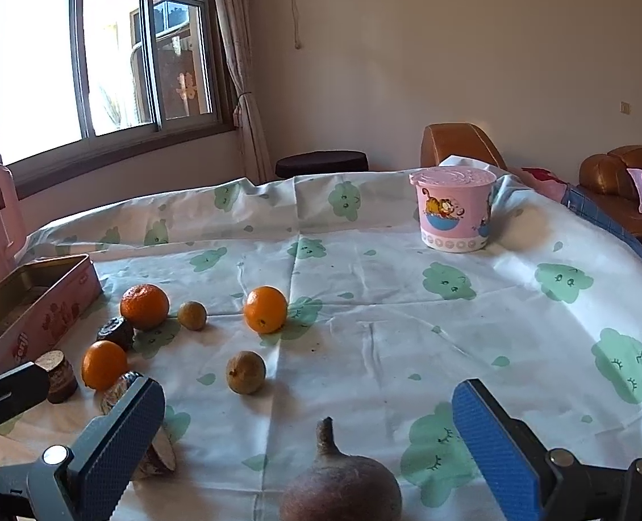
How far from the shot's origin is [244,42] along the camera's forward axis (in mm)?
2093

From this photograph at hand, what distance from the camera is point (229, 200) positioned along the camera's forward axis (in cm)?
50.5

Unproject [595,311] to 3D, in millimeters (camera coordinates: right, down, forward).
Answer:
(217, 36, 210)

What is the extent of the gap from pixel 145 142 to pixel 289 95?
1250 millimetres

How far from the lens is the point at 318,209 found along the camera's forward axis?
1.560ft

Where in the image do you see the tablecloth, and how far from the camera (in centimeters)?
(474,332), 24.6 centimeters

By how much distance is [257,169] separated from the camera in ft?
7.982

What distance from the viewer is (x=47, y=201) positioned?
1.105 metres

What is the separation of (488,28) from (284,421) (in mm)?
2659

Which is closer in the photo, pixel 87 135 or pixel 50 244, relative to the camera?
pixel 50 244

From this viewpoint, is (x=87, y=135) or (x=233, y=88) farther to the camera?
(x=233, y=88)

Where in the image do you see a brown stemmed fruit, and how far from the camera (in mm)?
[340,505], 100 mm

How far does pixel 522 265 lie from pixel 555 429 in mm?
193

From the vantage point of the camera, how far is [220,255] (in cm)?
42.6

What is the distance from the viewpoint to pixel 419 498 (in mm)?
134

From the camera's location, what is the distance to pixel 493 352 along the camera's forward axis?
221 millimetres

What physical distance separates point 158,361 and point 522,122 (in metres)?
2.586

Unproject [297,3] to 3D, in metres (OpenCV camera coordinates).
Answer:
(-0.150, -1.971, 2.126)

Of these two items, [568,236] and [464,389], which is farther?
[568,236]
